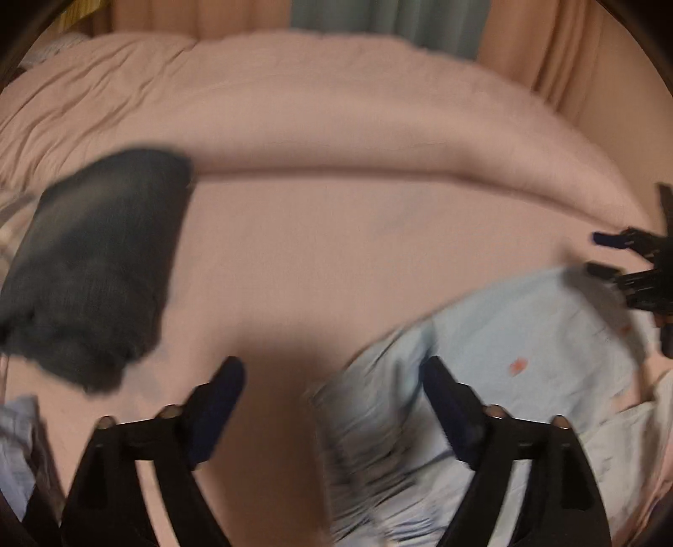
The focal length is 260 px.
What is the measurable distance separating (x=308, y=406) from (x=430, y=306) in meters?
0.124

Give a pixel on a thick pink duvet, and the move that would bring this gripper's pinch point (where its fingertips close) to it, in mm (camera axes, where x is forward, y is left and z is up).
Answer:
[336,113], offset (97, -5, 214)

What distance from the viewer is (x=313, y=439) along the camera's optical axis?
0.146m

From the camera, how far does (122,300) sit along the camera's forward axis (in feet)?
0.501

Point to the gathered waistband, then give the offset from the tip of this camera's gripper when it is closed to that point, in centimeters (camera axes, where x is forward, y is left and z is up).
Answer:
[361,425], offset (2.2, -2.0, -5.8)

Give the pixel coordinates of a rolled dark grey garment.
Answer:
[97, 274]

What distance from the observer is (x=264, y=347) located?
177 millimetres

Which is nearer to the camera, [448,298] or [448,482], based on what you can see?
[448,482]

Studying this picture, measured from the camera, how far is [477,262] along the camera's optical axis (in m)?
0.236

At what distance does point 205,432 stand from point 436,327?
178 mm

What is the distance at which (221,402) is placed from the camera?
82 millimetres

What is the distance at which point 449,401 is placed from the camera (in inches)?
3.08

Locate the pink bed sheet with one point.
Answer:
(336, 261)

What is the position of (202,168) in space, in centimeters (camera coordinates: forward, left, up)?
(23.8, 14.3, 12.9)

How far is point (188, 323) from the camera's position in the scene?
0.588ft

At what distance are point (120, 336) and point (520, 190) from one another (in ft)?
1.571

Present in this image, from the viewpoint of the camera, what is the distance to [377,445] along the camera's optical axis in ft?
0.478

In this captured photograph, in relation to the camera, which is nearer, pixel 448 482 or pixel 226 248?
pixel 448 482

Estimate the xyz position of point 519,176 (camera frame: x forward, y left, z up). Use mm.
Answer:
(254, -247, 144)

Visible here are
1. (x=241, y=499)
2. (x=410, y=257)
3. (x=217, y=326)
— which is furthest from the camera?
(x=410, y=257)

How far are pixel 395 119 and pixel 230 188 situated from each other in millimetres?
199
